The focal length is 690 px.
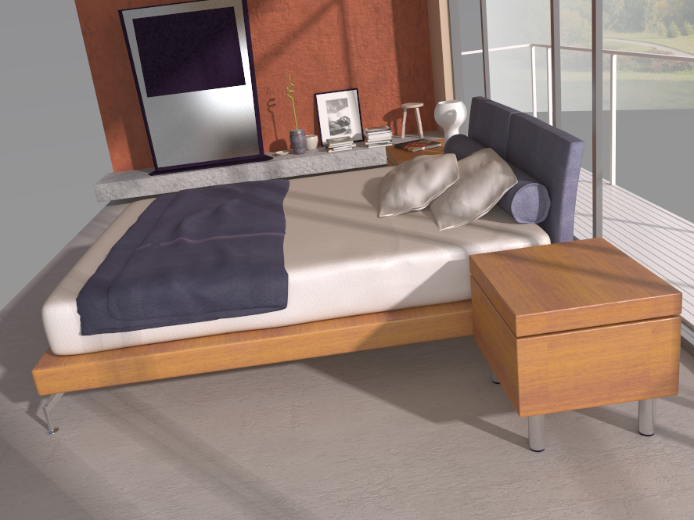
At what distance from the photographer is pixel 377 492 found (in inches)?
94.4

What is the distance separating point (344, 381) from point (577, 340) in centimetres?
116

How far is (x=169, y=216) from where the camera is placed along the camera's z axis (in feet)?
12.9

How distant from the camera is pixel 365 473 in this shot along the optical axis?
8.21 ft

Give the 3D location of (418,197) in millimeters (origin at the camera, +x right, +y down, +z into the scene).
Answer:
(365, -321, 3553)

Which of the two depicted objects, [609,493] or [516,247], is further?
[516,247]

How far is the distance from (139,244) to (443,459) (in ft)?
6.22

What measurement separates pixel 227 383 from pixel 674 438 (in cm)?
189

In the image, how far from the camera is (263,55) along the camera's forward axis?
709 centimetres

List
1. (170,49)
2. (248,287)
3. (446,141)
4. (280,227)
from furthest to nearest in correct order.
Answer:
(170,49), (446,141), (280,227), (248,287)

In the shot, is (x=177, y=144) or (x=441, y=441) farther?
(x=177, y=144)

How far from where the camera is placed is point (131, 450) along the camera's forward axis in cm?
281

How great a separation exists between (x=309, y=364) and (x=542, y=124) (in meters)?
1.61

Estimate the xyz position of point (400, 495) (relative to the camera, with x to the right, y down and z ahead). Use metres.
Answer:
(0.18, 0.80, 2.37)

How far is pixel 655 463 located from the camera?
2373 millimetres

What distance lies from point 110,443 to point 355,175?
2.32 metres

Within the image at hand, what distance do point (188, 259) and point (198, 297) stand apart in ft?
1.04

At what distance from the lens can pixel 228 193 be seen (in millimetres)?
4267

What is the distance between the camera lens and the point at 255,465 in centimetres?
262

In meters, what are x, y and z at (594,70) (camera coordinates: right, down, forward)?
(1.30, -1.00, 3.65)

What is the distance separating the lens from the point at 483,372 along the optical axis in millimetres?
3073

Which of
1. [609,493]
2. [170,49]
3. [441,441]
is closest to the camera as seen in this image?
[609,493]

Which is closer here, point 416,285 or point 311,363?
point 416,285
